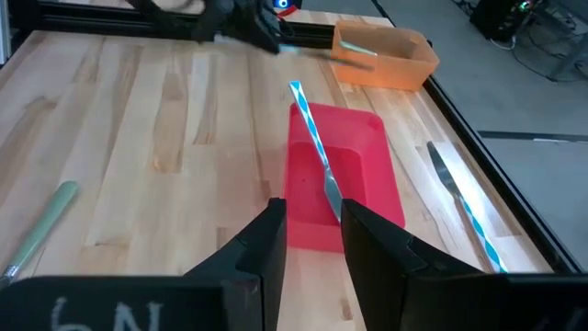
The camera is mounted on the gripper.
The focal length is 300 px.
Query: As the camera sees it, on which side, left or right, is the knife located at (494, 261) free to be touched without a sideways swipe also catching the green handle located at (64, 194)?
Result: Right.
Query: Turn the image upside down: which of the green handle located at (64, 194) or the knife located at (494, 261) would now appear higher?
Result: The knife.
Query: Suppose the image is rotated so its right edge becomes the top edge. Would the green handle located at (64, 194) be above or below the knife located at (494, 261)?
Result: Below.
